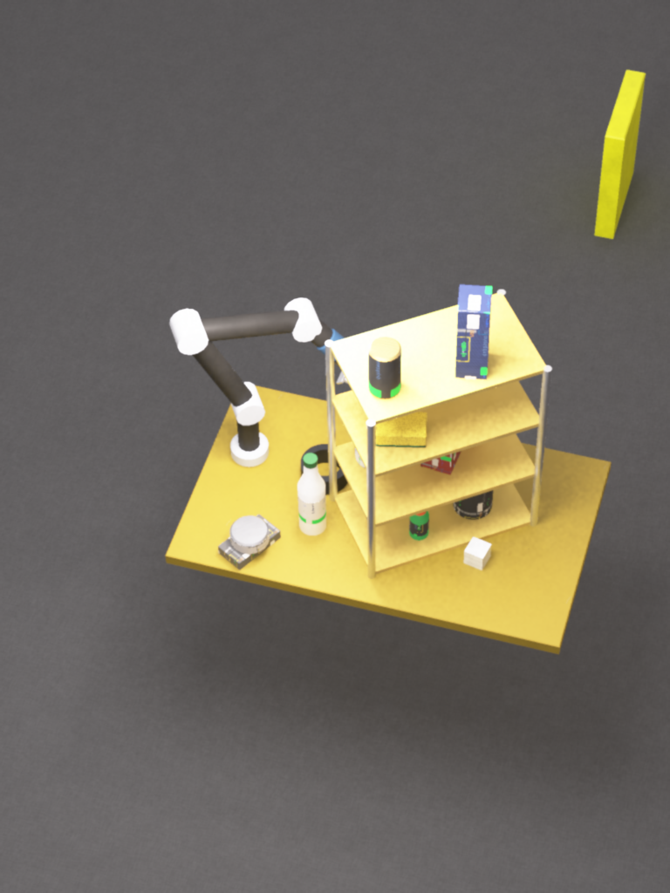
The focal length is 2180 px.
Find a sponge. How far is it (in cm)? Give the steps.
Pixel: (403, 432)
Edge pixels: (376, 430), (426, 430)
Size in the image = 426 - 376 = 50 px
Actual size ≈ 10.2 cm
Depth = focal length * actual size / size in the image = 2180 * 10.2 / 50 = 444.7 cm
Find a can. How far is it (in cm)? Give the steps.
Pixel: (249, 535)
Edge pixels: (230, 534), (269, 534)
Size in the image = 269 - 230 = 39 px
Actual size ≈ 8.3 cm
Depth = focal length * actual size / size in the image = 2180 * 8.3 / 39 = 463.9 cm
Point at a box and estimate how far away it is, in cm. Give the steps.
Pixel: (473, 331)
Edge pixels: (456, 331), (488, 333)
Size in the image = sqrt((488 - 456)^2 + (333 - 331)^2) = 32 px
Actual size ≈ 6.3 cm
Depth = focal length * actual size / size in the image = 2180 * 6.3 / 32 = 429.2 cm
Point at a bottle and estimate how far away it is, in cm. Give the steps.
Pixel: (311, 498)
Edge pixels: (297, 495), (324, 493)
Size in the image = sqrt((324 - 297)^2 + (495 - 493)^2) = 27 px
Actual size ≈ 5.8 cm
Depth = focal length * actual size / size in the image = 2180 * 5.8 / 27 = 468.3 cm
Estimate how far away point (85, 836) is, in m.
5.064
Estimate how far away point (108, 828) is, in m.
5.078
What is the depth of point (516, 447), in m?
4.716
